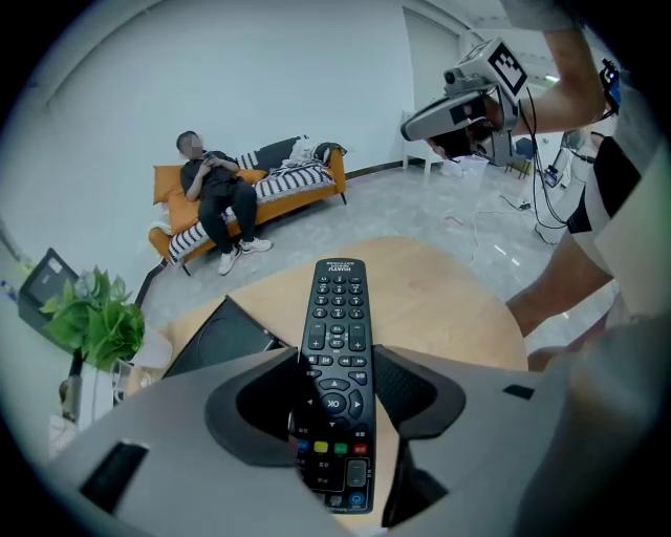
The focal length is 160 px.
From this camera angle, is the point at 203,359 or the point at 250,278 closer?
the point at 203,359

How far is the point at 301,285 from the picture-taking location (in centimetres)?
34.6

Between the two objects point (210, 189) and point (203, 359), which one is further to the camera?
point (210, 189)

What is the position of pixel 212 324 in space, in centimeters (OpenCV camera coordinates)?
(-21.2, 9.4, 23.0)

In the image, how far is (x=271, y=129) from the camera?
1.21 meters

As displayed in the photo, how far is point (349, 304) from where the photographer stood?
0.11 m

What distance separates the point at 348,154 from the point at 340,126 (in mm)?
355

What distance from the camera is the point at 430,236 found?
103.7 cm

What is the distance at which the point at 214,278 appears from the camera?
1123 millimetres

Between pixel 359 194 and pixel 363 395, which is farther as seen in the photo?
pixel 359 194

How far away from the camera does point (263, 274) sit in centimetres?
105.0

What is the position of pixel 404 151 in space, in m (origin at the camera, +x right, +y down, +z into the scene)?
(1.020, -1.746, 1.885)

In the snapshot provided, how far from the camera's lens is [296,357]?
8.5cm

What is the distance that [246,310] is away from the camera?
32.6cm

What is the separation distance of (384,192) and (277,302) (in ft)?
5.46

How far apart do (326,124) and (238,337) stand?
2072mm

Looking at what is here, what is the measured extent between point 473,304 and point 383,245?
0.24 m

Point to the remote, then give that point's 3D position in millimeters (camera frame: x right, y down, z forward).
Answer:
[338, 304], at (3, 23, 107)
